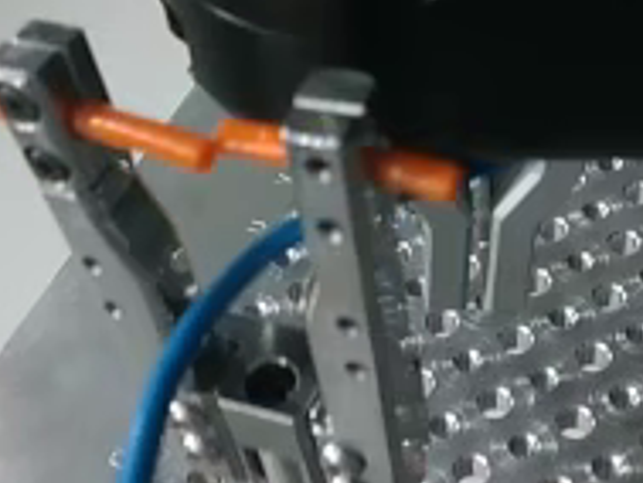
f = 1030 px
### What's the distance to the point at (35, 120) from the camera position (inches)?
3.5 inches.

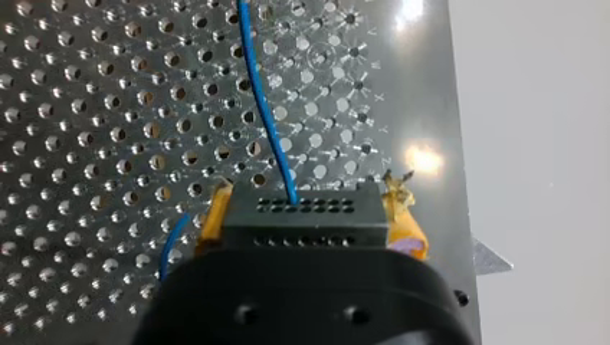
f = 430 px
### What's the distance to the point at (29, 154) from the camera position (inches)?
10.8 inches.

